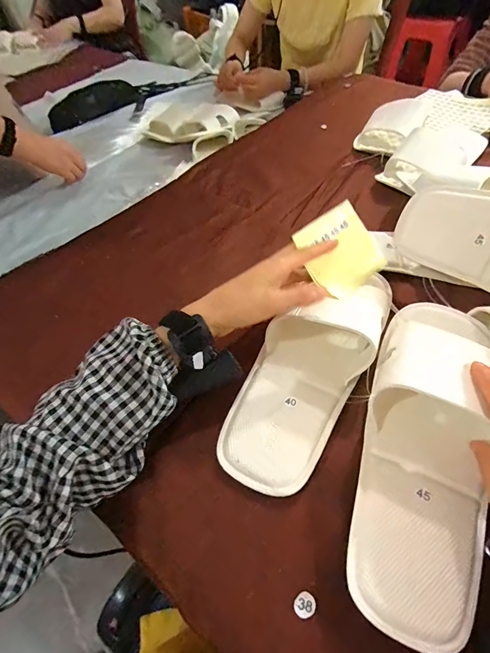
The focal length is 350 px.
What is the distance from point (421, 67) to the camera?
2.05 meters

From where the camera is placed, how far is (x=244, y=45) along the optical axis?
3.602ft

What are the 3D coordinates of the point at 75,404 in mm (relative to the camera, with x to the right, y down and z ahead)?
(-145, 67, 301)

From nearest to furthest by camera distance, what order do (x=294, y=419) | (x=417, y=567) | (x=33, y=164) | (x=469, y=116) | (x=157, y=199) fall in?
(x=417, y=567)
(x=294, y=419)
(x=157, y=199)
(x=469, y=116)
(x=33, y=164)

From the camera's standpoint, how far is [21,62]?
1.24m

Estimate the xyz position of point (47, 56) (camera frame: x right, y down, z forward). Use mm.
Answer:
(-822, -1125, 1460)

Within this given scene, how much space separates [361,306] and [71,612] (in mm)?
1028

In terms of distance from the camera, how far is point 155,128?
0.92m

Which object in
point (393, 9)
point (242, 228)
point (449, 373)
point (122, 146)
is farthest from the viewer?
point (393, 9)

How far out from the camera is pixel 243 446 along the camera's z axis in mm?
314

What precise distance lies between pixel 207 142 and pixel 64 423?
0.77 metres

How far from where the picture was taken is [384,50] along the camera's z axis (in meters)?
1.19

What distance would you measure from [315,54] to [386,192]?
773 mm

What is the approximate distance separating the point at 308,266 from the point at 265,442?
18.5 cm

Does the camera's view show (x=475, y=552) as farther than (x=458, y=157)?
No

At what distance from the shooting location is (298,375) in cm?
35.6

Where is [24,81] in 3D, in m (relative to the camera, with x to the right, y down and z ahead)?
(-0.805, -0.894, 1.279)

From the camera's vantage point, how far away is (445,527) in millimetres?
261

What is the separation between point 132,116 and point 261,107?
0.38m

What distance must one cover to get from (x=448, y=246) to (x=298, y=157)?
0.35 metres

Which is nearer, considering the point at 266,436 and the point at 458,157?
the point at 266,436

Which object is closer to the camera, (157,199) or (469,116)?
(157,199)

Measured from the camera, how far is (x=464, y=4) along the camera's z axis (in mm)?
1822
